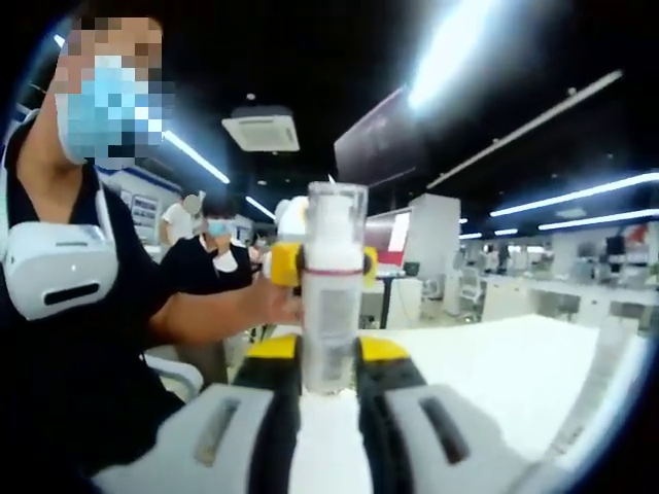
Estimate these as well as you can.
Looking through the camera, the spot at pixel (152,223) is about 3.89 m away.
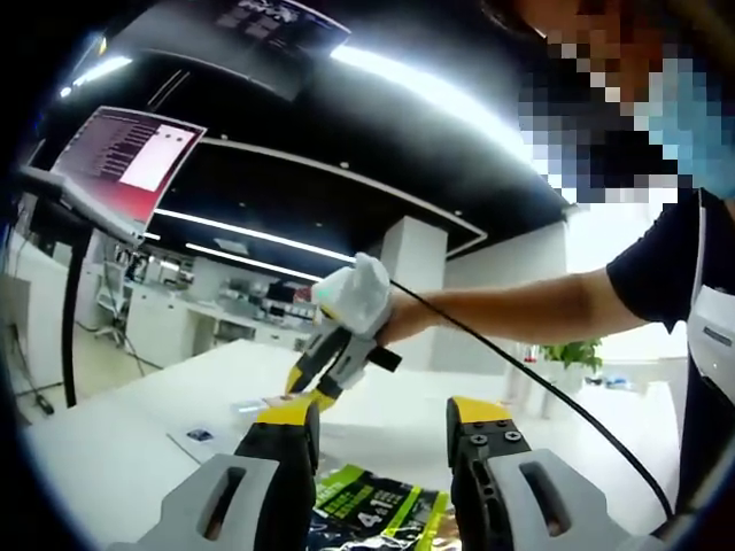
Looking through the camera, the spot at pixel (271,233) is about 4.46 m away.
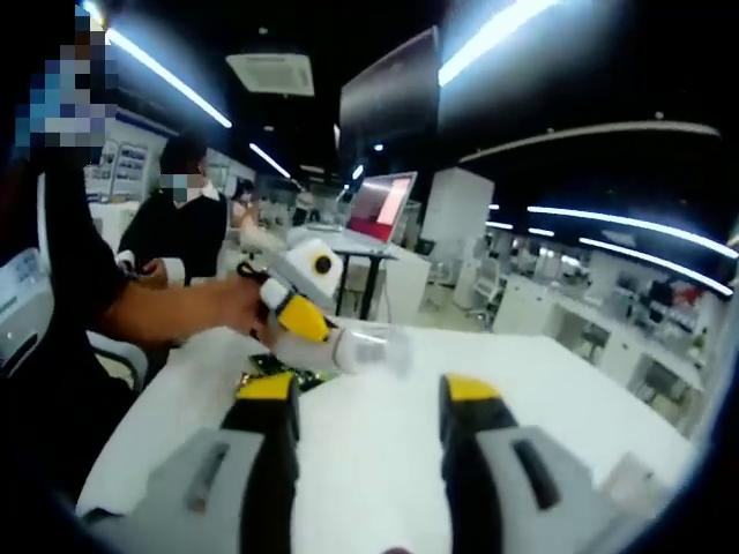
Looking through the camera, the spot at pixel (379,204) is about 0.79 m away.
